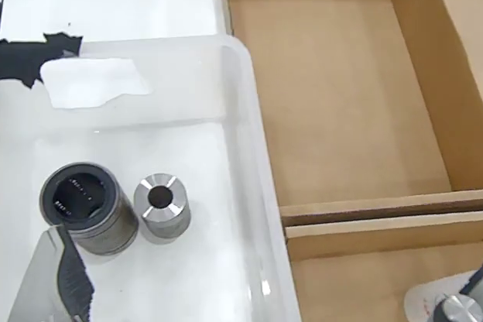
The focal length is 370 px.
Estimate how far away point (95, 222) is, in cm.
24.3
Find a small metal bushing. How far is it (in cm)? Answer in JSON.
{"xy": [159, 199], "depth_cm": 28.5}
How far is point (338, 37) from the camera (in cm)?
40.9
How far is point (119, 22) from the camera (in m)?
0.38
